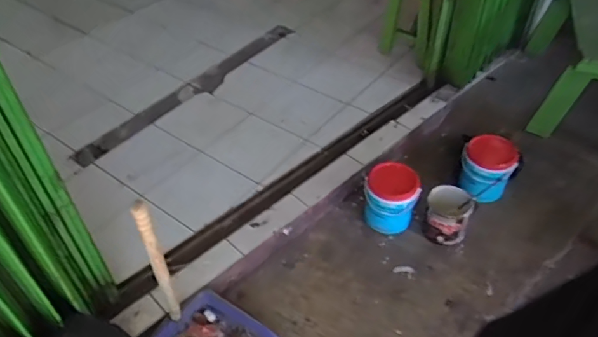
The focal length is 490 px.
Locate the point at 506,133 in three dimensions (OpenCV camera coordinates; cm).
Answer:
(83.2, -13.8, 195.2)

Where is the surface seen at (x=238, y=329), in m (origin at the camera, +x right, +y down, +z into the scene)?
(-0.184, 0.486, 1.477)

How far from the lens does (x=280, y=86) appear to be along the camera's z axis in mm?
2230

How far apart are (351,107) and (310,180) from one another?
19.71 inches

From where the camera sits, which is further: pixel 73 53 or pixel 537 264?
pixel 73 53

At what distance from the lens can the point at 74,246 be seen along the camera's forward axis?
1252 millimetres

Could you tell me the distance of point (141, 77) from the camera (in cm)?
235.7

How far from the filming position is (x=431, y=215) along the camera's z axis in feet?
5.353

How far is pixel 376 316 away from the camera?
4.938 feet

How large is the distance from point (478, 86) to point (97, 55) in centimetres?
185.5

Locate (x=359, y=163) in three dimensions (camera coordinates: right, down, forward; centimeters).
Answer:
(23.5, -2.1, 188.8)

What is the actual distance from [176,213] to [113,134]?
59.4 centimetres

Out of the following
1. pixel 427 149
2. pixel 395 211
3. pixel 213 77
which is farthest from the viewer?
pixel 213 77

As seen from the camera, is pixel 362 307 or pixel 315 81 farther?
pixel 315 81

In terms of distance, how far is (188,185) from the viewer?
1837mm

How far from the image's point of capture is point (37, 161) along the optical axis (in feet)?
3.557

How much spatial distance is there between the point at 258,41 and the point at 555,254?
1.566 meters

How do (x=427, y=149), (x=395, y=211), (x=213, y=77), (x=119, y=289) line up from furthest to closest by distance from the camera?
1. (x=213, y=77)
2. (x=427, y=149)
3. (x=395, y=211)
4. (x=119, y=289)

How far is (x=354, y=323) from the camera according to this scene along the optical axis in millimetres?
1495

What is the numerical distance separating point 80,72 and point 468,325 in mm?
2120

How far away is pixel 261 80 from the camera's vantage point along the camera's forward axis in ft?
7.427

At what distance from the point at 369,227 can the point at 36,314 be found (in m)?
1.066

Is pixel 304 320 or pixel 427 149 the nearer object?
pixel 304 320
